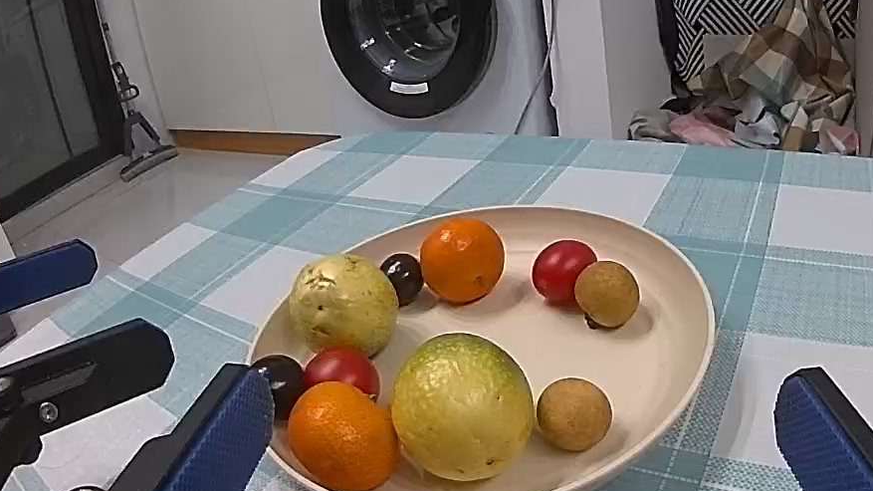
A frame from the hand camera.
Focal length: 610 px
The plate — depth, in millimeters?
243 mm.
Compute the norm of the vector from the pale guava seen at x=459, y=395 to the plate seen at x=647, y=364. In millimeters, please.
94 mm.
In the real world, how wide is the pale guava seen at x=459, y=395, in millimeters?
48 mm.
